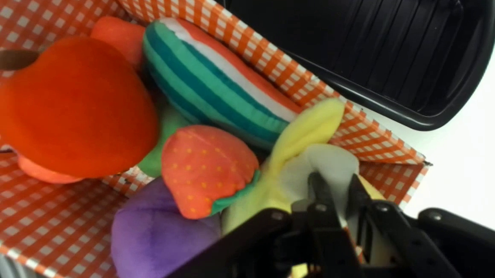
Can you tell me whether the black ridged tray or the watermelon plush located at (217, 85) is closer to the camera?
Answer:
the watermelon plush
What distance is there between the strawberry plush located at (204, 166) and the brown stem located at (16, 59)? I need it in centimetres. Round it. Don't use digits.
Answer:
eleven centimetres
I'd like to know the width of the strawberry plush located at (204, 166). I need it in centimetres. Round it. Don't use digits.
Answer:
five centimetres
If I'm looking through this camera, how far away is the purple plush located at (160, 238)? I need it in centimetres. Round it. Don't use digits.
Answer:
seventeen centimetres
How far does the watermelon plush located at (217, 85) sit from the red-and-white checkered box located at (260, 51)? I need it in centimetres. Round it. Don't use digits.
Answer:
three centimetres
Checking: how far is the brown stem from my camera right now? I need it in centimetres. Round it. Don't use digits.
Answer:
sixteen centimetres
